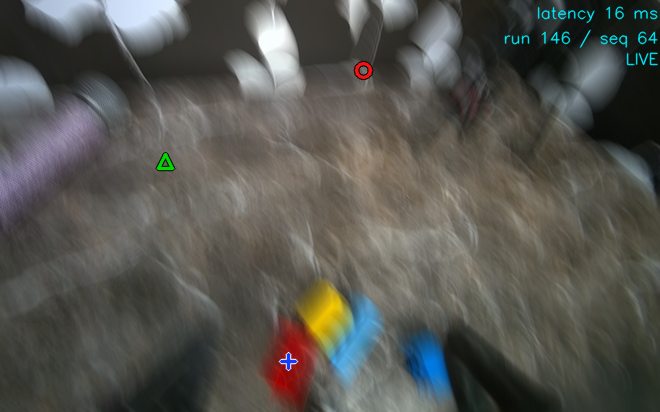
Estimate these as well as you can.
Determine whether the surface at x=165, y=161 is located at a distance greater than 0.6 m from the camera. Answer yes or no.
No.
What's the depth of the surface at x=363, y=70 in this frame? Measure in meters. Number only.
0.534
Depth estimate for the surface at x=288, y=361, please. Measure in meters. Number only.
0.213
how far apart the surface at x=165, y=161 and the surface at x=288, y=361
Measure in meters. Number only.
0.305
